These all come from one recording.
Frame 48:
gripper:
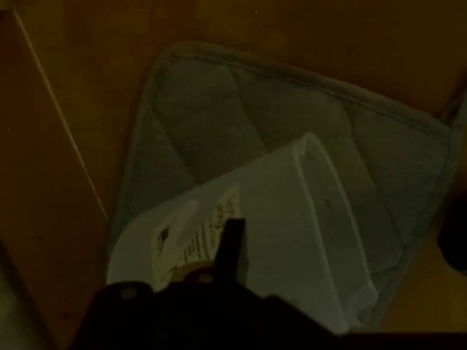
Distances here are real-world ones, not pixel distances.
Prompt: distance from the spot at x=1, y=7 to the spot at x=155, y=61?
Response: My estimate is 9.1 centimetres.

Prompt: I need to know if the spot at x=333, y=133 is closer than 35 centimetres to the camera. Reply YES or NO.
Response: YES

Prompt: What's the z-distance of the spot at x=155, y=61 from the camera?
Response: That's 28.2 centimetres.

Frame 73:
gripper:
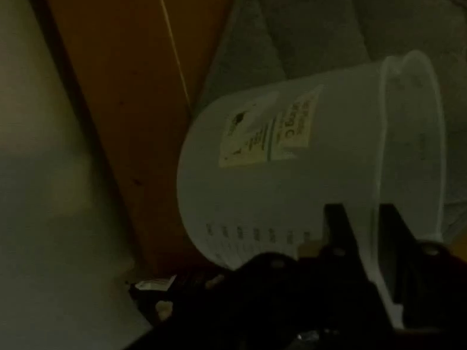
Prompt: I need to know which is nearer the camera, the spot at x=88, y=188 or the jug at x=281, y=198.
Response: The jug at x=281, y=198, it seems.

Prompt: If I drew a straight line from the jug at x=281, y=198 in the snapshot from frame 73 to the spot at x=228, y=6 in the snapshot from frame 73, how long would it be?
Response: 14.9 centimetres or so.

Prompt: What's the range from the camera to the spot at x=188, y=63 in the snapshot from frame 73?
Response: It's roughly 30.2 centimetres from the lens.

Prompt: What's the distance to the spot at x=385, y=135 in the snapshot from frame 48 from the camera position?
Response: Depth: 26.9 centimetres.

